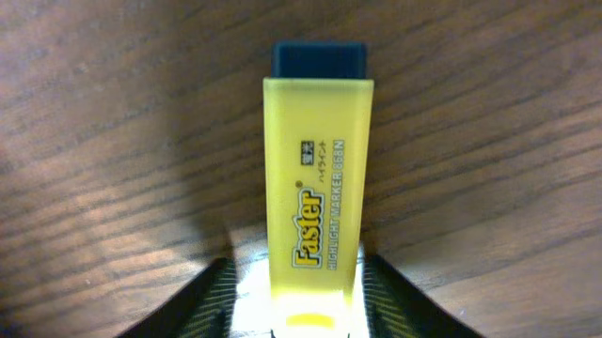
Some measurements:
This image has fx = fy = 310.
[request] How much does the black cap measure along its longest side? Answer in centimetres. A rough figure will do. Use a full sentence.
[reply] The true length of the black cap, not its pixel size, is 2 cm.
